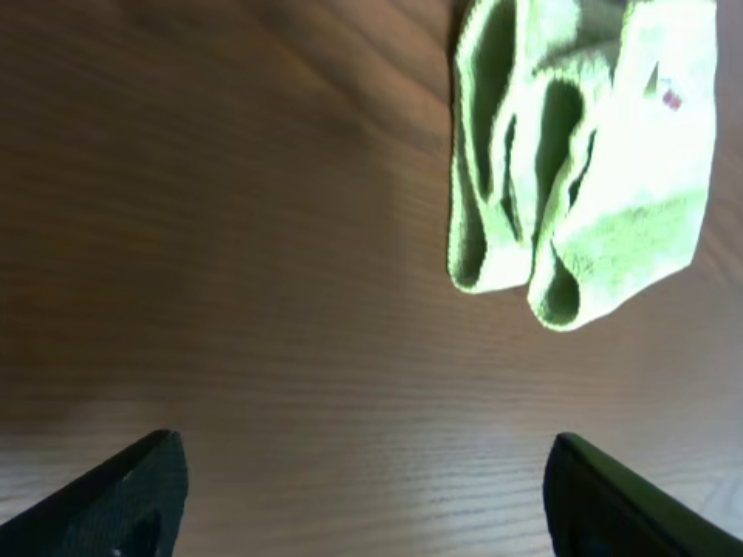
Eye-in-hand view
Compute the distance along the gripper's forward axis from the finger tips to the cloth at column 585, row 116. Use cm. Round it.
9
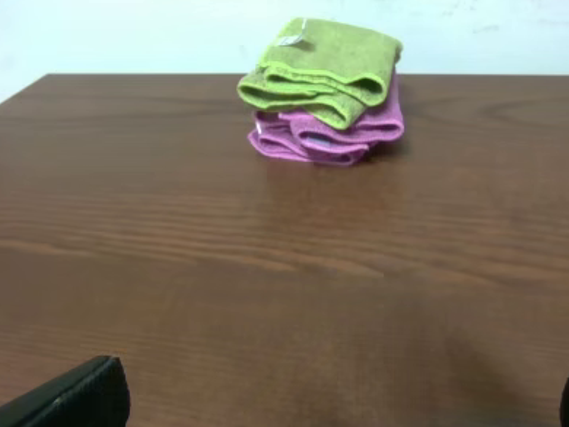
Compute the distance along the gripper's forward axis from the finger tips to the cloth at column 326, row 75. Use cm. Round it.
34
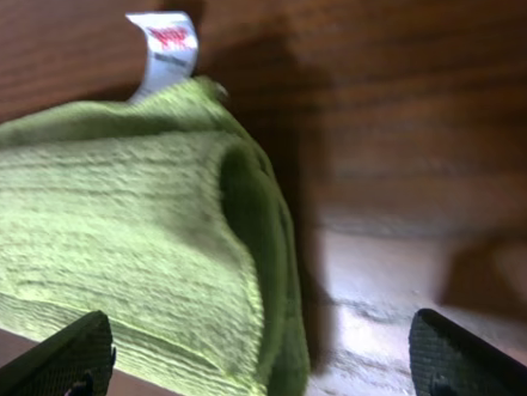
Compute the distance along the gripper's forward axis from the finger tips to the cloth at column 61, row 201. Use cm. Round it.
6
